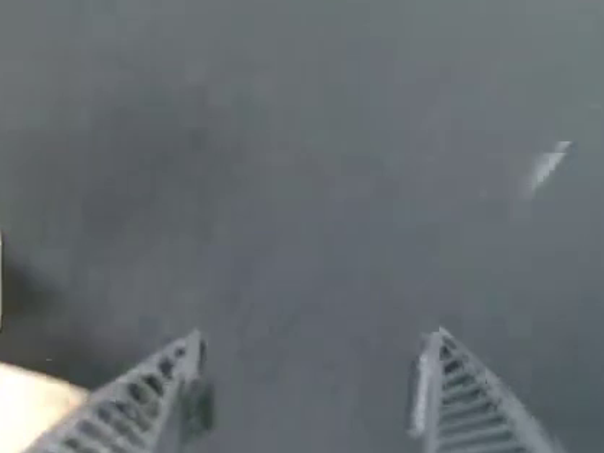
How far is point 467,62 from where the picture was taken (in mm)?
369

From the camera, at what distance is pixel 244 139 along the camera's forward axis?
12.90 inches

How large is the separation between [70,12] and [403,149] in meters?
0.20

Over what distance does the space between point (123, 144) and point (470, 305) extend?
0.18 meters

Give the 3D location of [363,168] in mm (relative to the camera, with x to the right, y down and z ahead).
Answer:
(30, -29, 327)

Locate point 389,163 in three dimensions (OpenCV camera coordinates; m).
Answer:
(0.044, -0.031, 0.330)

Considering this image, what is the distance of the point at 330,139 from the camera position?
13.12 inches

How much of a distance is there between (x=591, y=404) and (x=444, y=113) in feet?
0.52

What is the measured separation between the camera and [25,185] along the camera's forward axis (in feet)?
0.99

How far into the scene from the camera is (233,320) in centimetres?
28.1

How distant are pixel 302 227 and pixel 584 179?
0.15 m

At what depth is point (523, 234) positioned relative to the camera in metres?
0.32

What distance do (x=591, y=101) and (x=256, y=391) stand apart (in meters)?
0.24

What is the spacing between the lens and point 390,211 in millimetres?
317

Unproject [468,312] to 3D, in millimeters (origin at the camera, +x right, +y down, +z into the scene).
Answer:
(75, 39, 296)

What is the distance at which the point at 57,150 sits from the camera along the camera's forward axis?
0.31m

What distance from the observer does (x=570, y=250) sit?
1.043ft

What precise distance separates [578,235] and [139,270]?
8.23 inches
